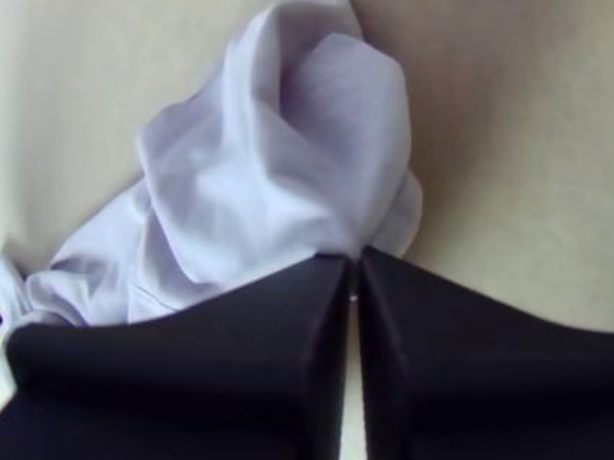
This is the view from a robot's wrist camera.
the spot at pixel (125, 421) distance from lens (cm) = 4
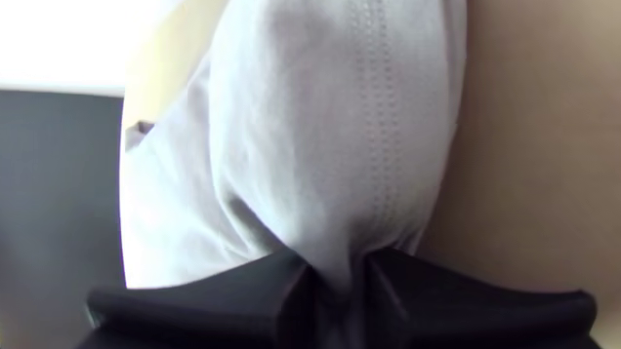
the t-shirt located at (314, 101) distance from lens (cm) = 8
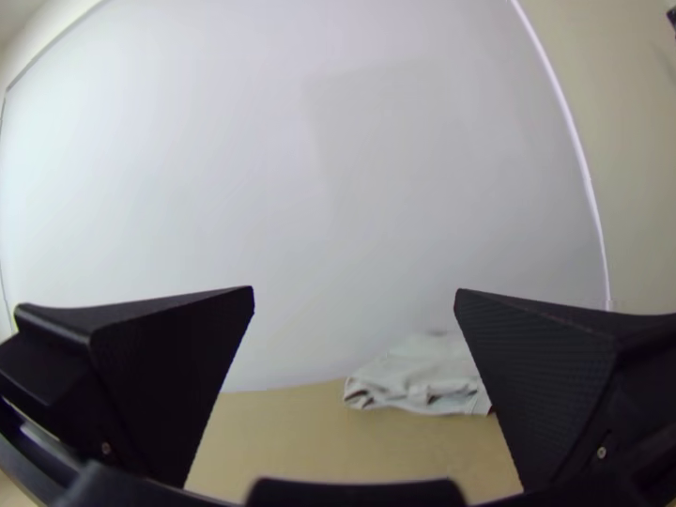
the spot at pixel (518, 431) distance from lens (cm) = 7
